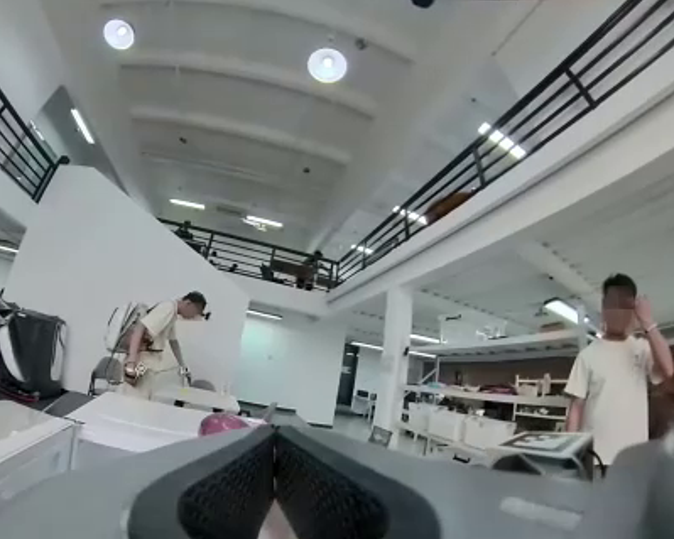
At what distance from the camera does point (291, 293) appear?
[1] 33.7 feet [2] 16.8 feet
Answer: [2] 16.8 feet
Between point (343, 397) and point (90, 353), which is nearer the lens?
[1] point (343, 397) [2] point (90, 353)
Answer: [2] point (90, 353)
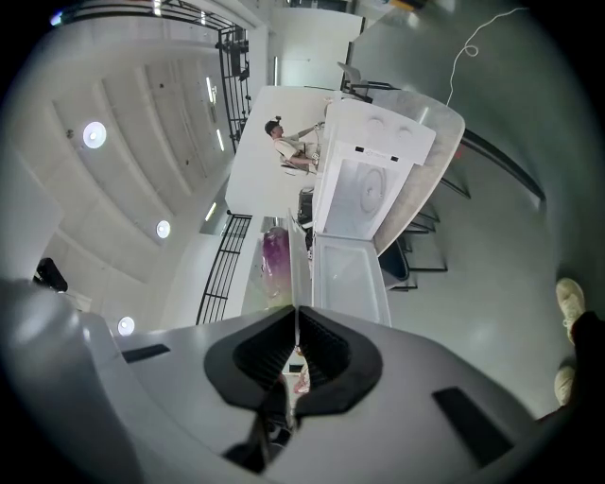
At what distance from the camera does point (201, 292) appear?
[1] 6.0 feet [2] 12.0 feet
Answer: [2] 12.0 feet
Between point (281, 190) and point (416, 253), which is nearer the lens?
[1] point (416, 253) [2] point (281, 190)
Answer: [1] point (416, 253)
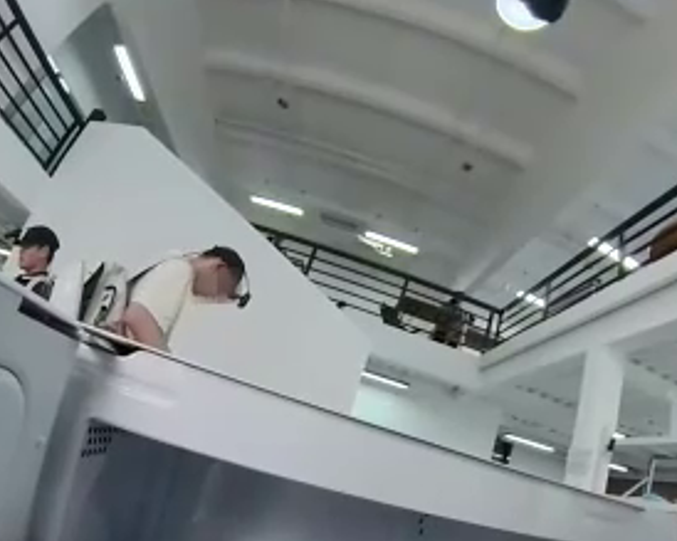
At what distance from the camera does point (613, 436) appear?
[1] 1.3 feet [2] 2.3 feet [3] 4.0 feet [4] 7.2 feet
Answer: [4] 7.2 feet
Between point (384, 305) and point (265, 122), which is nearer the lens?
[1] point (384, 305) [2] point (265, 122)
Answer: [1] point (384, 305)
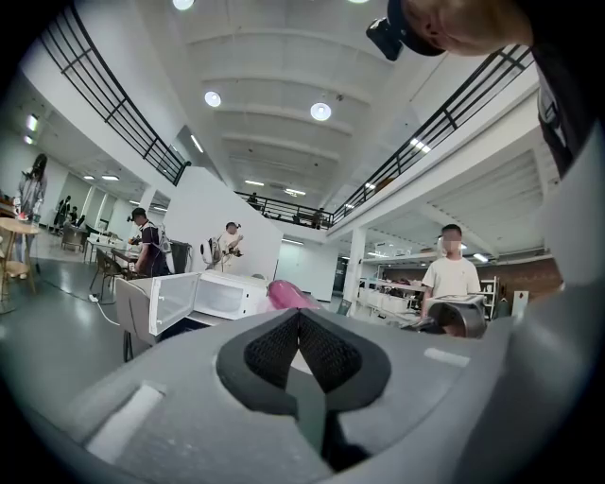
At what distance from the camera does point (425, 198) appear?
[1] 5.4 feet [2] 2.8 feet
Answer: [1] 5.4 feet
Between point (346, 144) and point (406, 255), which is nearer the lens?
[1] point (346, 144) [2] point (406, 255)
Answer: [2] point (406, 255)
